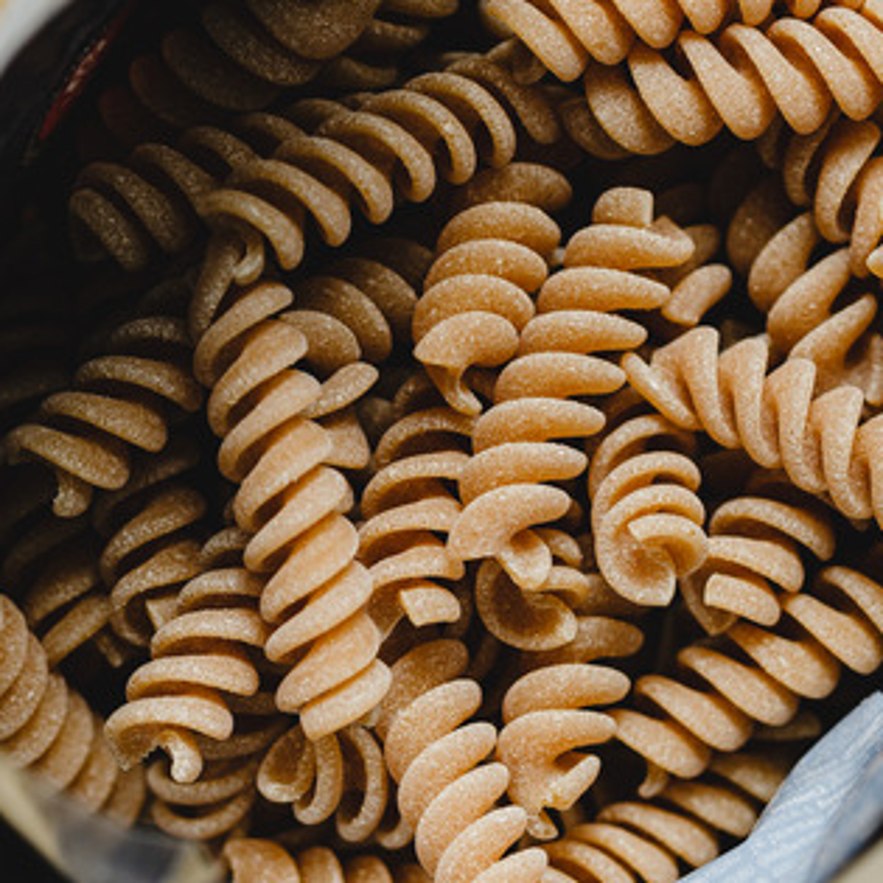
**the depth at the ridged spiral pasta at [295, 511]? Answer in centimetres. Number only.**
23.1

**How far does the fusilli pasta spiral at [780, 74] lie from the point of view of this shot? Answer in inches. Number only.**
9.2

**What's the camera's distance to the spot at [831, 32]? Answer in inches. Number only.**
9.3

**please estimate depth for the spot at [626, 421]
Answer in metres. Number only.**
0.241

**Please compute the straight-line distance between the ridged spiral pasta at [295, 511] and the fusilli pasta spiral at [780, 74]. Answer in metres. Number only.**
0.052

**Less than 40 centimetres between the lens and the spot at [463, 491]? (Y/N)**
Y

